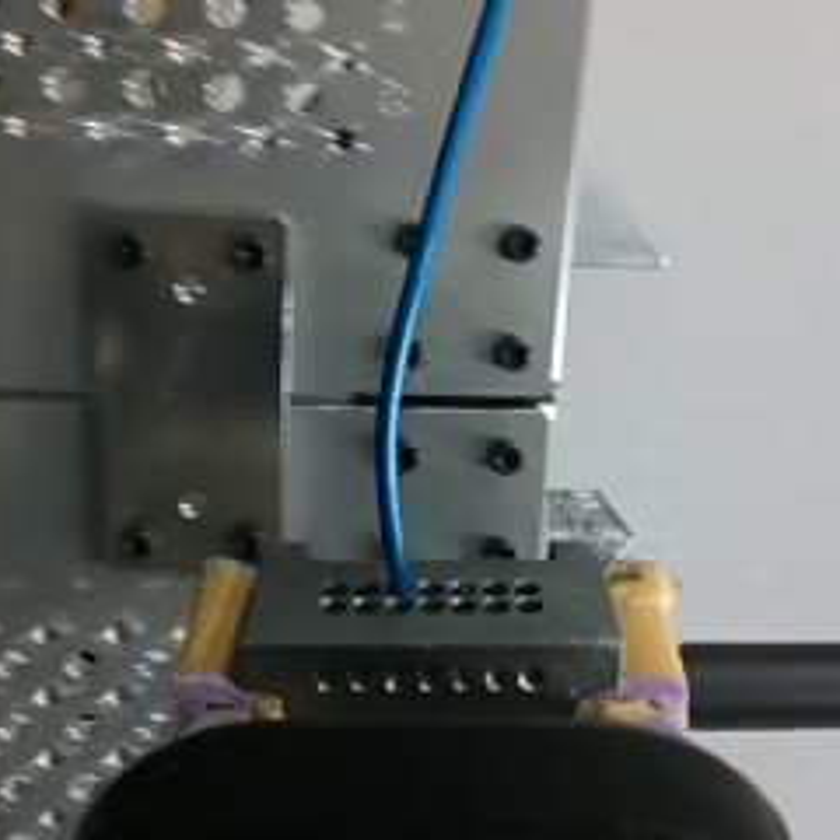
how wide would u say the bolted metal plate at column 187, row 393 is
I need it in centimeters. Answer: roughly 5.2 cm
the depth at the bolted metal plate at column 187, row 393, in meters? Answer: roughly 0.284 m
